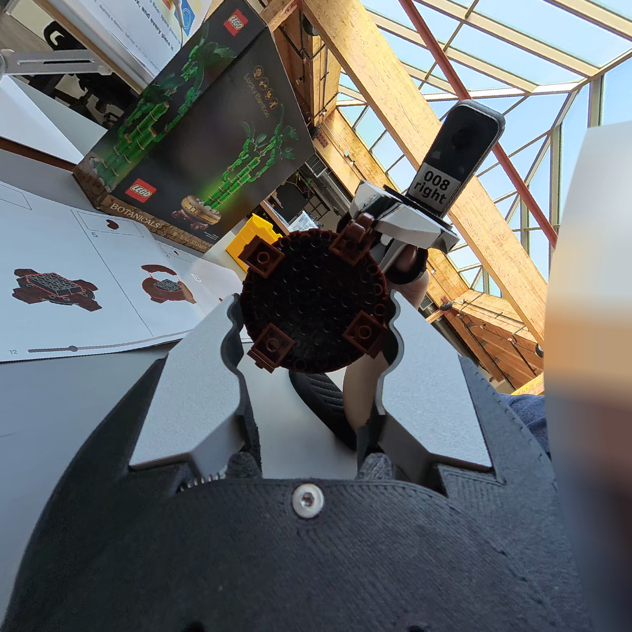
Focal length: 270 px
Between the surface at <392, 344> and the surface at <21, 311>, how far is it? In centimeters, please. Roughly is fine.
22
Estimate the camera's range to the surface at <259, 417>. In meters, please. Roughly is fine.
0.29
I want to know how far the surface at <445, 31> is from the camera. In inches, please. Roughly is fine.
183
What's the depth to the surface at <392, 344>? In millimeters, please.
101
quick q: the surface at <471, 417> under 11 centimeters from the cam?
yep
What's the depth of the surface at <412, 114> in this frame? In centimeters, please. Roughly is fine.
389
